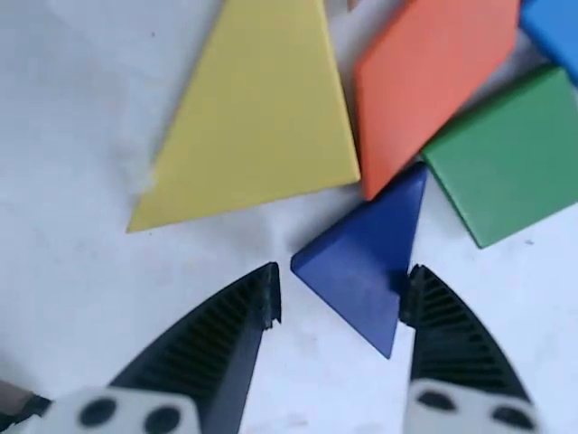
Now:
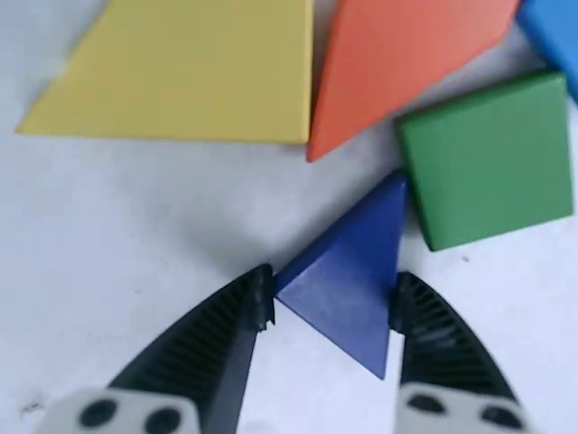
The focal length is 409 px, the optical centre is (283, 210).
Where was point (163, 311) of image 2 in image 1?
hidden
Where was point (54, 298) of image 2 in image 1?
hidden
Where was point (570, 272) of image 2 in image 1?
out of view
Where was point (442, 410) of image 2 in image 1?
on the gripper
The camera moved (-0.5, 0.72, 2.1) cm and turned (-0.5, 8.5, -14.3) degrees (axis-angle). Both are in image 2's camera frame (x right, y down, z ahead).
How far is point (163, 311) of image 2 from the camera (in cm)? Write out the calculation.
Match in image 1: hidden, so can't triangulate
Estimated depth ≈ 14.3 cm
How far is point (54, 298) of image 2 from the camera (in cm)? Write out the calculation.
Match in image 1: hidden, so can't triangulate
Estimated depth ≈ 14.0 cm
